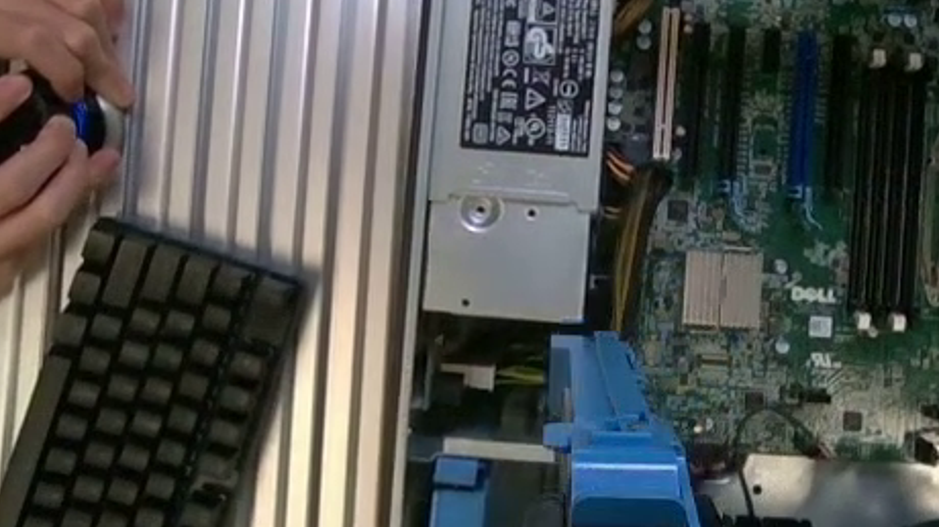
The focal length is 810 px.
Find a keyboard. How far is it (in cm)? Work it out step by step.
Location: (109, 464)
Opposite edges: (15, 447), (224, 522)
Size in pixels = sqrt((224 - 15)**2 + (522 - 447)**2) = 222 px
Actual size ~ 12.2 cm
Distance = focal length * actual size / size in pixels = 810 * 12.2 / 222 = 44.5 cm
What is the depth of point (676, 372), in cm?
46.0
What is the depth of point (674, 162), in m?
0.463
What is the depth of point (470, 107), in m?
0.313
